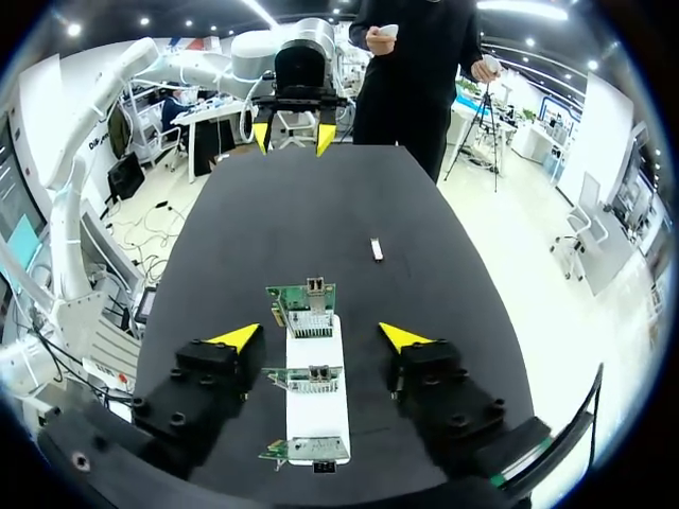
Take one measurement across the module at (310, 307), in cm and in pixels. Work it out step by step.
Real size ≈ 6.8 cm
Edges: (272, 310), (334, 306)
Apparent size = √((334 − 272)² + (310 − 306)²) = 62 px
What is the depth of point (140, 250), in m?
1.451
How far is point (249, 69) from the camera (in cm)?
31.6
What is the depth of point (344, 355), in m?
0.291
